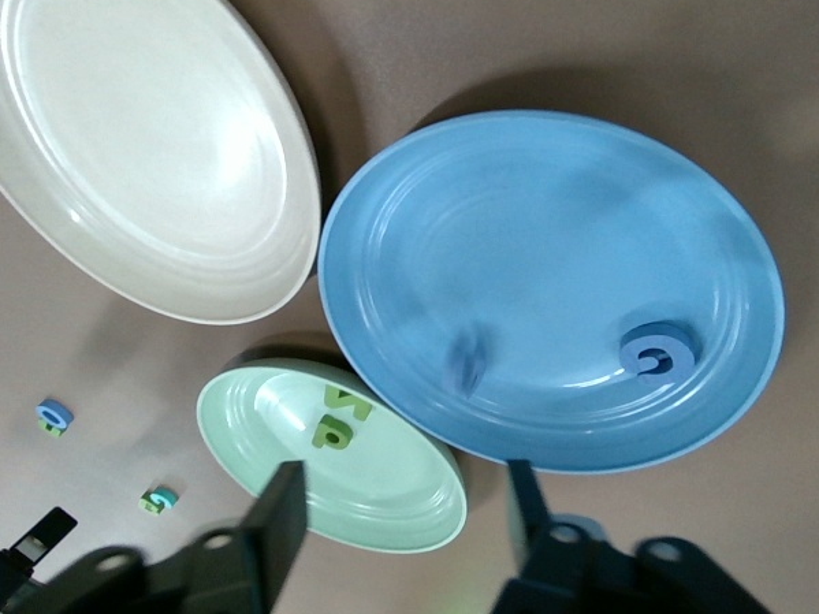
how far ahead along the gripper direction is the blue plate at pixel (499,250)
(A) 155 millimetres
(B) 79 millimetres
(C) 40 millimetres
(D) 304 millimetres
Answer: B
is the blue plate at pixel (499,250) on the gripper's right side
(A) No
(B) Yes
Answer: B
